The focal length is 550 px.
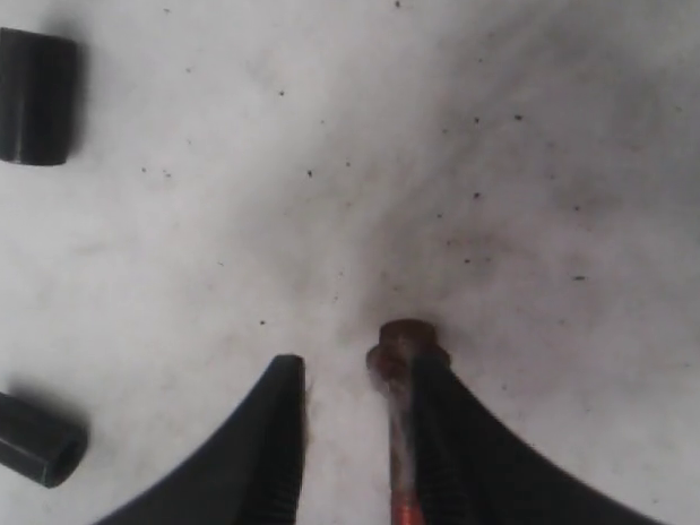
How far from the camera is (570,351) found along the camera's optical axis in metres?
0.138

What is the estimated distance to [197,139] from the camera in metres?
0.153

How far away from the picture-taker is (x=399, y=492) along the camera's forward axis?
156 mm

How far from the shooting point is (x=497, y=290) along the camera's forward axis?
140 mm

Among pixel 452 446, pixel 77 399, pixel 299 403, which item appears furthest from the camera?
pixel 77 399

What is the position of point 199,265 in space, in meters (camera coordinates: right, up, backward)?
(-0.044, -0.001, -0.162)

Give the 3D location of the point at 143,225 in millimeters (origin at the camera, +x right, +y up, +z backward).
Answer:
(-61, 11, -164)

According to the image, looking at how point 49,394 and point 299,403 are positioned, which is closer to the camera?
point 299,403

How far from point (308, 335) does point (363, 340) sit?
0.053ft

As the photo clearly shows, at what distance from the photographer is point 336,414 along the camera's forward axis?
0.160 metres

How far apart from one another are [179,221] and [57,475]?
9.0cm

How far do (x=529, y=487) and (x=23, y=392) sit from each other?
18.0cm

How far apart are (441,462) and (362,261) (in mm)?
68

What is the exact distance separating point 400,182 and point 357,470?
0.083 meters

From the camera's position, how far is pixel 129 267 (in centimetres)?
16.8

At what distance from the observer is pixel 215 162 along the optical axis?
153 millimetres

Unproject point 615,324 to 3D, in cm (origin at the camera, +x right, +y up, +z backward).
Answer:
(6.3, -1.5, -13.4)

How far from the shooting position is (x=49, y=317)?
0.594 feet

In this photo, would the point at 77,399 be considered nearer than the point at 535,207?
No

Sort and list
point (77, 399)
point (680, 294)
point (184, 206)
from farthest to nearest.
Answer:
1. point (77, 399)
2. point (184, 206)
3. point (680, 294)

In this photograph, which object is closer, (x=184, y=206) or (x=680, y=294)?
(x=680, y=294)

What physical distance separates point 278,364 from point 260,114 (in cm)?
7.0

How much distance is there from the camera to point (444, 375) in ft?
0.341
